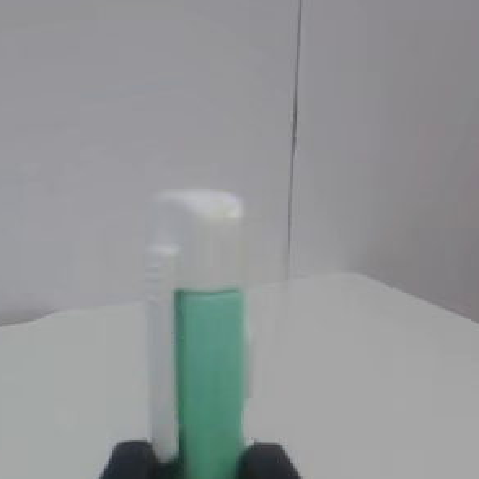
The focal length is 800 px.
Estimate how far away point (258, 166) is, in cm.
94.5
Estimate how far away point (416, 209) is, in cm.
105.6
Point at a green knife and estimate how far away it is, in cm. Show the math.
Pixel: (209, 468)
Edge pixels: (154, 449), (242, 450)
Size in the image = √((242 − 154)² + (450 − 449)²) = 88 px
Physical size ≈ 1.3 cm
Distance from the camera = focal length × physical size / size in the image = 800 × 1.3 / 88 = 11.8 cm
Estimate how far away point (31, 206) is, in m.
0.85
